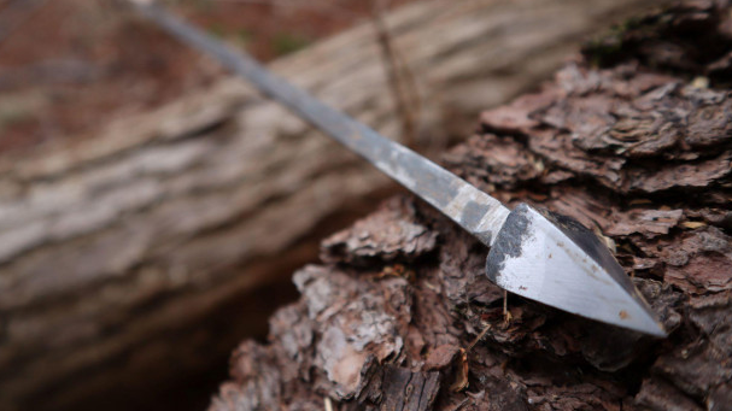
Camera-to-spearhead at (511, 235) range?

Around 6.3 in.

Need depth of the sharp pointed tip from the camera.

Around 5.9 in.

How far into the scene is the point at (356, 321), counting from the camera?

Around 7.4 in.

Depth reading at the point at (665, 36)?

Around 9.0 in.

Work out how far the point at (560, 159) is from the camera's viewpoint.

Around 7.8 in.

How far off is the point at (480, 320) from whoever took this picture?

Around 6.7 in.

